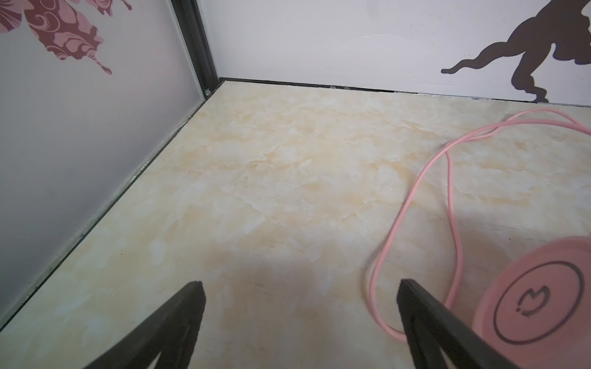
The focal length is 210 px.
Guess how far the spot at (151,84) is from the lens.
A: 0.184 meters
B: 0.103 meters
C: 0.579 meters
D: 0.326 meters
D
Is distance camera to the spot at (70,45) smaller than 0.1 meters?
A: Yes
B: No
B
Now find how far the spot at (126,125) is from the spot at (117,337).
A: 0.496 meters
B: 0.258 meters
B
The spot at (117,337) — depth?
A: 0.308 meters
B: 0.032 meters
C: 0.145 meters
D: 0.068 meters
C
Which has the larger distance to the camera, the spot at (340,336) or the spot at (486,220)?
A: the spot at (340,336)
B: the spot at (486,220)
B
